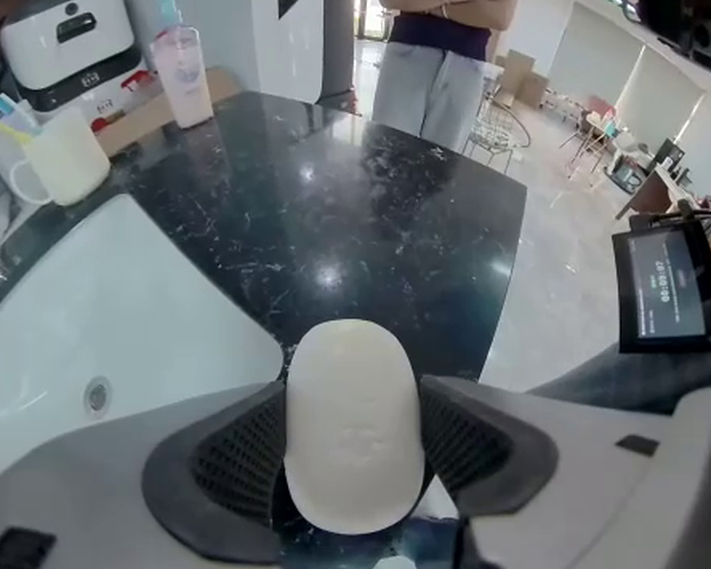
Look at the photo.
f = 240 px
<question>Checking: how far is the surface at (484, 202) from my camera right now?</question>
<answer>About 215mm.</answer>
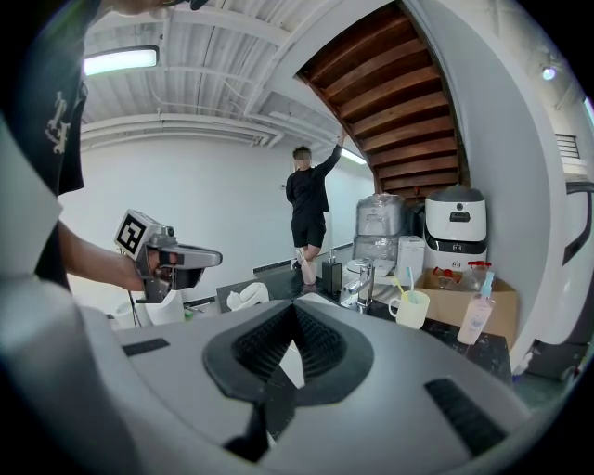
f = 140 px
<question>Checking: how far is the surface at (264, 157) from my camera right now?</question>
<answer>About 2346mm.</answer>
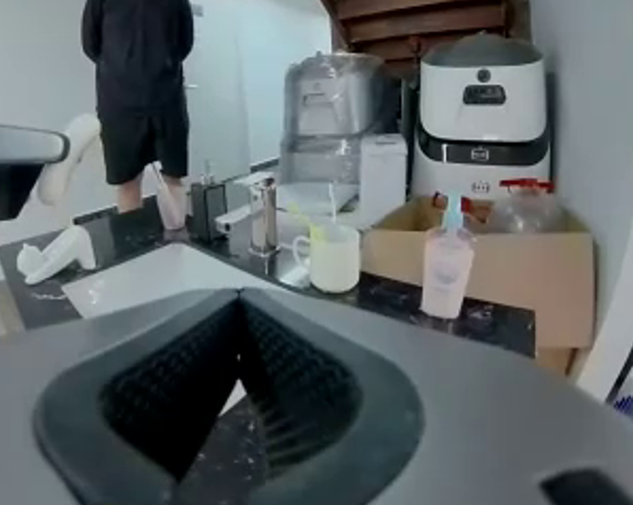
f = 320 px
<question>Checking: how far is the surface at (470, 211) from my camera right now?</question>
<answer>About 1222mm.</answer>
